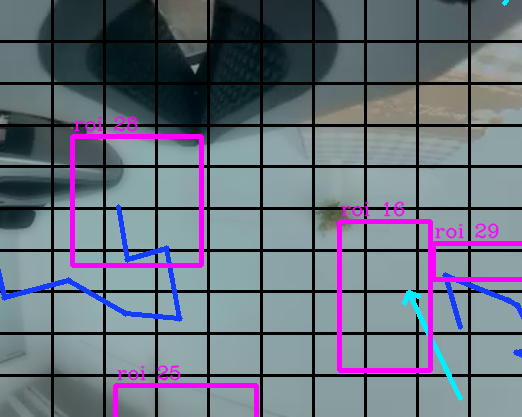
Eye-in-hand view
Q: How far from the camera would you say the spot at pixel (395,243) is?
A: 1110 mm
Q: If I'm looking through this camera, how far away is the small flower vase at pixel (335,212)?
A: 1108 mm
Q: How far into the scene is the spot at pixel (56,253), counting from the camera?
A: 1729 mm
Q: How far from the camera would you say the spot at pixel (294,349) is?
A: 1154 mm
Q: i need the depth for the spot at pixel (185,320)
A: 1329 mm
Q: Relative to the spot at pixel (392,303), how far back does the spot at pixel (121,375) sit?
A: 341 mm
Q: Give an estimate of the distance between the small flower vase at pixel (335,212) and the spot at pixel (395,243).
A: 324 mm
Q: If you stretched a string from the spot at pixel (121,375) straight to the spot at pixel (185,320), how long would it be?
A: 866 mm
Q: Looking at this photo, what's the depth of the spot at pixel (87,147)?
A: 122 mm
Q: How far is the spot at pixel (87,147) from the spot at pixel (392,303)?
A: 1283 mm
